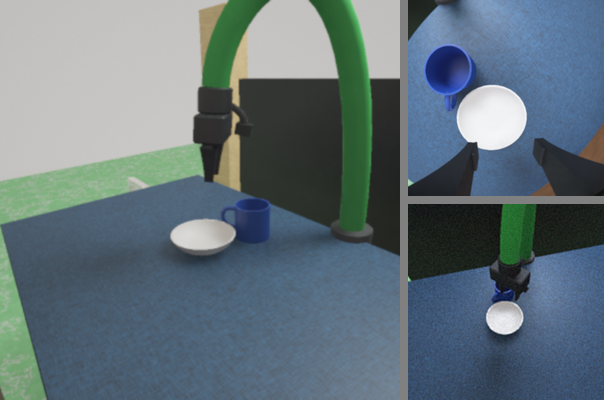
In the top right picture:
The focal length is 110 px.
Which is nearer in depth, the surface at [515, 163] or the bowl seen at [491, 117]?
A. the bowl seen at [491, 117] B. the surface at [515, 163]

A.

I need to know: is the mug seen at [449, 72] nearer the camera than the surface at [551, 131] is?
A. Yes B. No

A.

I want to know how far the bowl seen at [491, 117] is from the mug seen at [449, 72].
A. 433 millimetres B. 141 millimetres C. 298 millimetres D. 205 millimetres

B.

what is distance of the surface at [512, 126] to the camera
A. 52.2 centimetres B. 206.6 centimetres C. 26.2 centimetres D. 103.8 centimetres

C.

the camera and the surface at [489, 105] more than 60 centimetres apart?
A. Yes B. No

B.

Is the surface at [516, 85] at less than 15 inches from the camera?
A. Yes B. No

A.

